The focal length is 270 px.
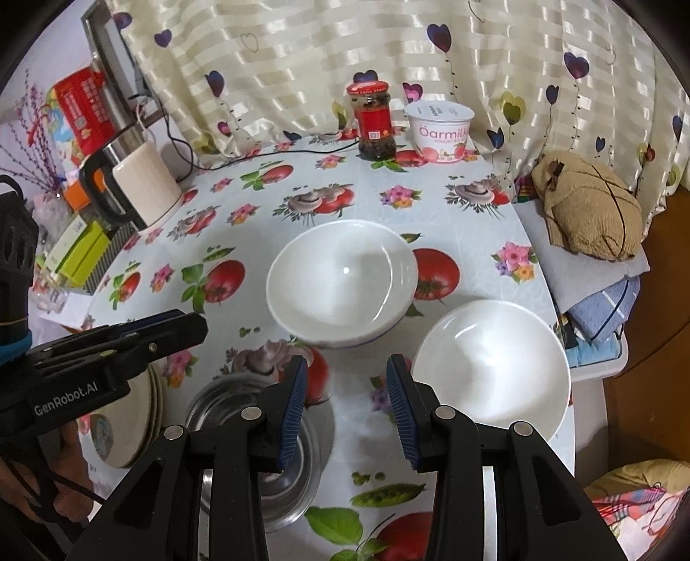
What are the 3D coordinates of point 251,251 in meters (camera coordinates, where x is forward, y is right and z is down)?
(0.334, -0.123, -0.055)

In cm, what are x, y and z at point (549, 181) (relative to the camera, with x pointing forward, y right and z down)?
(38.4, 41.8, -22.9)

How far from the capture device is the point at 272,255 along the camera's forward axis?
1.052 feet

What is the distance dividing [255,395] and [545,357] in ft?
0.718

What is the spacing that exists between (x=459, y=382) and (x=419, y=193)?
257 mm

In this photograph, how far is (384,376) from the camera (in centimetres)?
21.1

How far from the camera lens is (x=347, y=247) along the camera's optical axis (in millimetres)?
221

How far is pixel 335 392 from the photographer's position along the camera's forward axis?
21.0cm

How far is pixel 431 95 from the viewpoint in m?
0.406

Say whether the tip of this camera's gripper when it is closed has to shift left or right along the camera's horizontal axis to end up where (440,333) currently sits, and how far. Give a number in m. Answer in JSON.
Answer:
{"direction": "right", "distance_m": 0.062}

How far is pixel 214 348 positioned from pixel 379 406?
0.597 feet

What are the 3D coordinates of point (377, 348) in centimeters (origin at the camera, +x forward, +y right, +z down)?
(22.6, 2.9, 4.8)

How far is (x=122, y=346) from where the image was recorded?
0.084 meters

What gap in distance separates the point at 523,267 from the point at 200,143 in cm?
67.0

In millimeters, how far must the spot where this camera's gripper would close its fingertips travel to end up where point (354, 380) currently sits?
92

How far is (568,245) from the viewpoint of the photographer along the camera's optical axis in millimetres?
380

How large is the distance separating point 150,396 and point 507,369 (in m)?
0.328

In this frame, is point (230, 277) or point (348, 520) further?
point (230, 277)

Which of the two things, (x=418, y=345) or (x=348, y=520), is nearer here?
(x=348, y=520)

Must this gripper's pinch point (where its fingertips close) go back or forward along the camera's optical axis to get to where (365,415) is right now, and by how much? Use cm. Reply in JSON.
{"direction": "forward", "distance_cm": 6.6}

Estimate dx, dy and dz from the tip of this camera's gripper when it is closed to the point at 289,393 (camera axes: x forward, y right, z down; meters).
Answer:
(-0.042, -0.020, -0.002)

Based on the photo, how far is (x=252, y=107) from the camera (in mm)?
429

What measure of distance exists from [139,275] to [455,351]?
1.652 feet

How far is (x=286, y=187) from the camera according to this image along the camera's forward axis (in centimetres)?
41.3

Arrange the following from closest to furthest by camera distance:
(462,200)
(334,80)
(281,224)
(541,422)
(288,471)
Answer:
(541,422), (288,471), (462,200), (281,224), (334,80)

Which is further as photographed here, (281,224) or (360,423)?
(281,224)

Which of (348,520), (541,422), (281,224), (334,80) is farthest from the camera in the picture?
(334,80)
